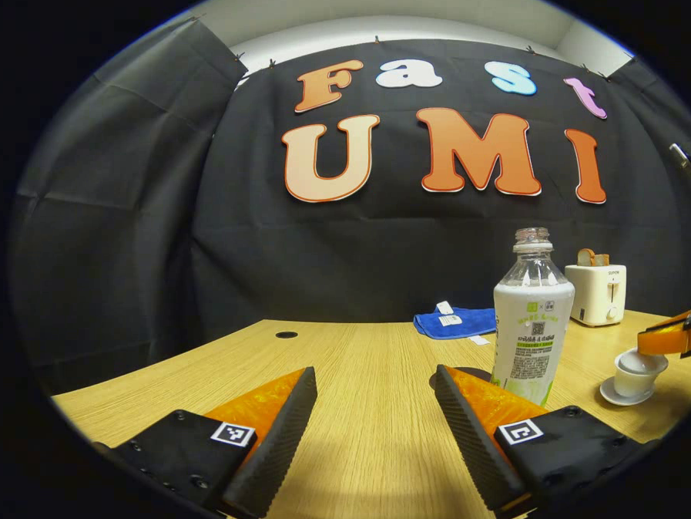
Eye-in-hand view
(1) Which of the surface at 393,256 and the surface at 536,409 is at the front, depth-wise?
Solution: The surface at 536,409.
(2) From where this photo was taken, how far away is the surface at 252,311?
Solution: ~75.2 centimetres.
(3) Please report the distance between the lens and the surface at 431,436.
Solution: ~17.9 centimetres.
(4) Tell me which of the surface at 324,374 and the surface at 280,208 sits nearer to the lens.
Solution: The surface at 324,374.
(5) Along the viewing direction, how far away is the surface at 256,274?
Solution: ~74.3 centimetres.
(6) What is the Euclidean distance between the surface at 431,436 and the surface at 393,256?
Solution: ~54.1 centimetres.
(7) what's the real distance the surface at 536,409 to the surface at 324,374
Solution: ~34.4 centimetres.
(8) What's the 3D distance the surface at 252,311 to the surface at 280,208?
Solution: ~38.1 centimetres.
